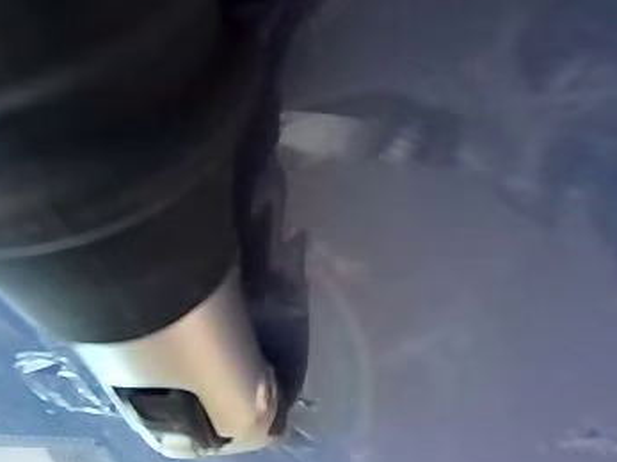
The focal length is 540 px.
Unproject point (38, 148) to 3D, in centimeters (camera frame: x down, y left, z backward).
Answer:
(-0.9, 3.1, -5.9)

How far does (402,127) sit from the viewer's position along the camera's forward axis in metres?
0.074

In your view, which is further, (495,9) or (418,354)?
(418,354)

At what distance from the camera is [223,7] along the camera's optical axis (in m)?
0.072

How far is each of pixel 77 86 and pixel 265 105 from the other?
3.1cm

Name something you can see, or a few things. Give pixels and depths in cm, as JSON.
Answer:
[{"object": "folder", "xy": [548, 365], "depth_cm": 8.3}]

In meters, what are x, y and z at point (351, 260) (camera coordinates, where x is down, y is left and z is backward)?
(0.005, -0.006, -0.084)

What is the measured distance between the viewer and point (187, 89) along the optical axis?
6.4cm

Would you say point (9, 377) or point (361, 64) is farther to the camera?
point (9, 377)

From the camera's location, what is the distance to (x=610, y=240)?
0.075 metres

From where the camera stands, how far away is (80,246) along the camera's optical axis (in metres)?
0.068

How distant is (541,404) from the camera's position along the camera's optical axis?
0.087m

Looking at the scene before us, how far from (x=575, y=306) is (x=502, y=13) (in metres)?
0.040

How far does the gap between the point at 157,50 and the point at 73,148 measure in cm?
1.5

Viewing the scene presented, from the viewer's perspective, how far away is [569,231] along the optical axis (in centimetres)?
7.5

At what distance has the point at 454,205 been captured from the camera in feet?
0.249

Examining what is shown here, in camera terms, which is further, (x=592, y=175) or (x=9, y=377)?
(x=9, y=377)

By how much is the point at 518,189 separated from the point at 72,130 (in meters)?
0.056
